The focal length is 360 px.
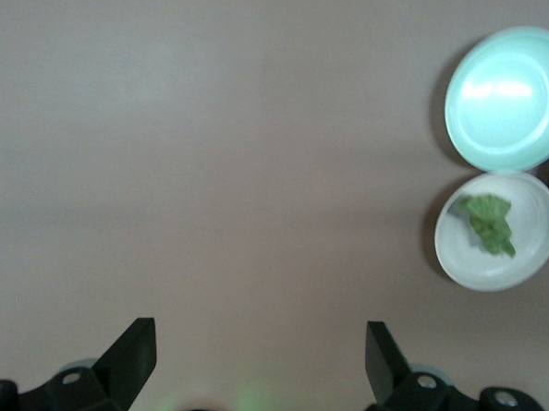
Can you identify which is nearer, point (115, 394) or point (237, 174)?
point (115, 394)

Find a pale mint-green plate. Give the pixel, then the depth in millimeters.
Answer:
(509, 97), 518 millimeters

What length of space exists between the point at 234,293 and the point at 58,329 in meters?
0.319

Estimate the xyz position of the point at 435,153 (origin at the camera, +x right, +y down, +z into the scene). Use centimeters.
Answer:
(25.1, -8.0, 54.8)

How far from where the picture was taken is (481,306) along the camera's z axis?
0.612 m

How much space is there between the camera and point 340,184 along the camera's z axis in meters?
0.562

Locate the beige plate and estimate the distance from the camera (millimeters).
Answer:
(532,258), 572 millimeters

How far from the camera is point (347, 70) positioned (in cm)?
51.9

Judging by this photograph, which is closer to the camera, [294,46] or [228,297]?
[294,46]

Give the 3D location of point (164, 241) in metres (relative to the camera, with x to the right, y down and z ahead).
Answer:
(-0.180, 0.059, 0.591)

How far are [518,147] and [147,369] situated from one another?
59.7 centimetres

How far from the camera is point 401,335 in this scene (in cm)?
62.8

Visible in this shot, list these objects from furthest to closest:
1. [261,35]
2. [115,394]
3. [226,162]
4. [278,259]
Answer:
1. [278,259]
2. [226,162]
3. [261,35]
4. [115,394]

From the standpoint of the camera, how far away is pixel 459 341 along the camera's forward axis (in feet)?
2.066

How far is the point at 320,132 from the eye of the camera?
0.542 m

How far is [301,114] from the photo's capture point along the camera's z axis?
536 millimetres

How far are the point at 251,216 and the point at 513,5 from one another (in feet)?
1.602

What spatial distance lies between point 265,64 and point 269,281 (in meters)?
0.344

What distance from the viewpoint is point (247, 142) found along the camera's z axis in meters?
0.547
